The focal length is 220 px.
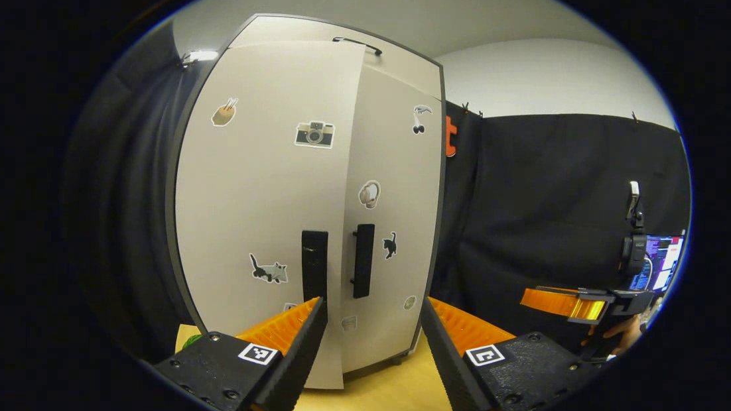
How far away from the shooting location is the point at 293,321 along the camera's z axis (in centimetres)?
11.0

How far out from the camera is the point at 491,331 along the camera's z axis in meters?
0.083

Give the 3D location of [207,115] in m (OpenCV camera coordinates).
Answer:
(-0.180, -0.115, 0.170)

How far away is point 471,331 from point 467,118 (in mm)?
1122

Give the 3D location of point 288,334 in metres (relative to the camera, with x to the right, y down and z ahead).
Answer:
(-0.045, 0.083, 0.094)

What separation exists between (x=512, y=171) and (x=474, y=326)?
1.049 meters

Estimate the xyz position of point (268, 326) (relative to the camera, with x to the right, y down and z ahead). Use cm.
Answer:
(-5.8, 8.0, 9.6)

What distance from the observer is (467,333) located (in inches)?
3.47

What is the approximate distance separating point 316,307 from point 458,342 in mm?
96

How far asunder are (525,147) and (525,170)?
136mm

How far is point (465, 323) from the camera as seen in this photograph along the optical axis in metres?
0.099

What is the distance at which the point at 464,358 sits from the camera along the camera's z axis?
62 mm

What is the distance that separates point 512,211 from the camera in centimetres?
85.4

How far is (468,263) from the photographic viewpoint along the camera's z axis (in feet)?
3.117

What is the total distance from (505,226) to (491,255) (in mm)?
178

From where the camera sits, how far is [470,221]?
3.316 ft

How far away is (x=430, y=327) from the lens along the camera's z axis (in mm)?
111
